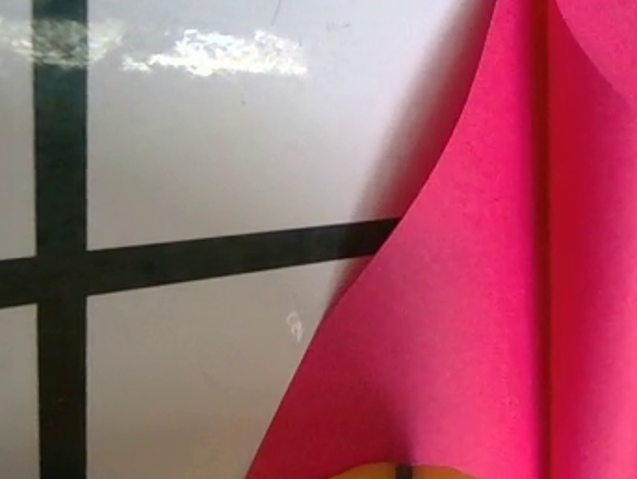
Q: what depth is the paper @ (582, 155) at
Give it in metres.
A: 0.082 m
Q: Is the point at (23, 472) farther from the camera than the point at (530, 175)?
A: no
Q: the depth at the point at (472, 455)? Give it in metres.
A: 0.097 m
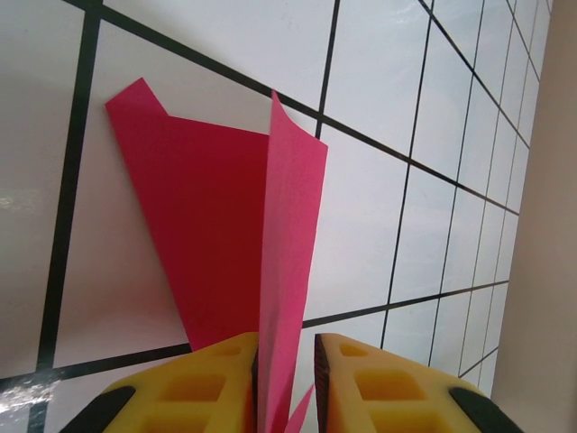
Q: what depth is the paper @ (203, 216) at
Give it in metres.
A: 0.123 m
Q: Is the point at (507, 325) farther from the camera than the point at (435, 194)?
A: yes
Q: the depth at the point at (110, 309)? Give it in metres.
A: 0.107 m
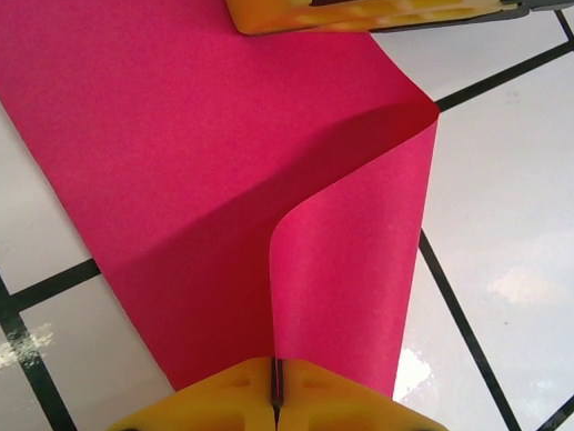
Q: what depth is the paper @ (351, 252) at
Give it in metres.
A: 0.114 m
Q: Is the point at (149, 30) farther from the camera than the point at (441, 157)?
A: no
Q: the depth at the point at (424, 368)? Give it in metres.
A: 0.120 m
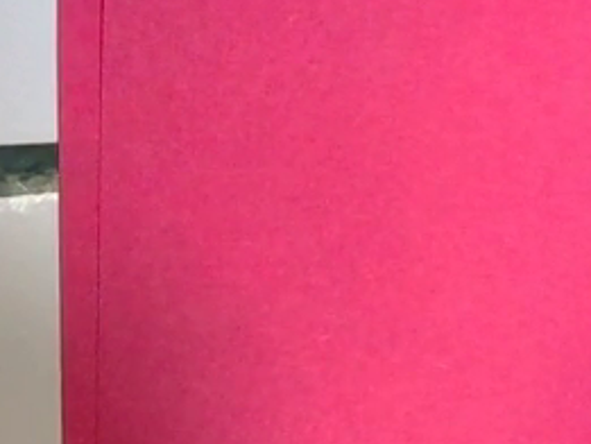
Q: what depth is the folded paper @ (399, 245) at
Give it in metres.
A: 0.101 m
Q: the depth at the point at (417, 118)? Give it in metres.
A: 0.101 m
